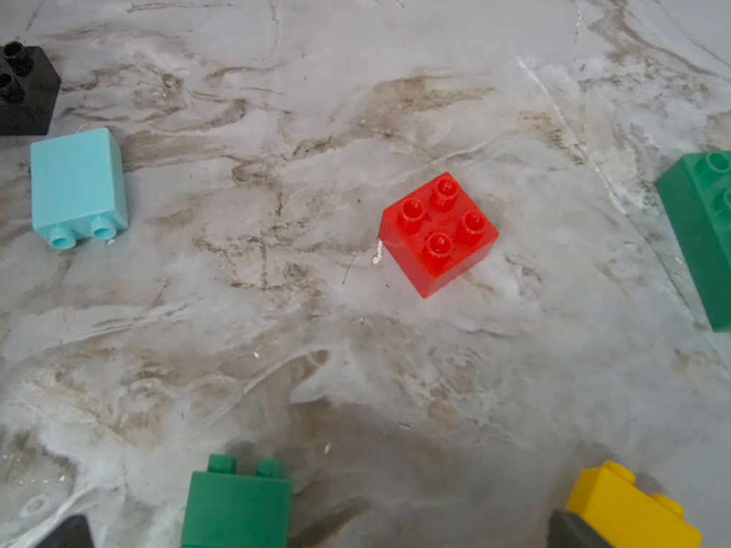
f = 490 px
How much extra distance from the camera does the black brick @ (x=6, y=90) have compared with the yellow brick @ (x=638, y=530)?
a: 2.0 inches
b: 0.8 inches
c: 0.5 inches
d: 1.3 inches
d
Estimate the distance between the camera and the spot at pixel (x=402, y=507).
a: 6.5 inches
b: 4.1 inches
a
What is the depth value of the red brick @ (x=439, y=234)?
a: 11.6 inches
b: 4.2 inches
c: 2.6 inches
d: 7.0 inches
d
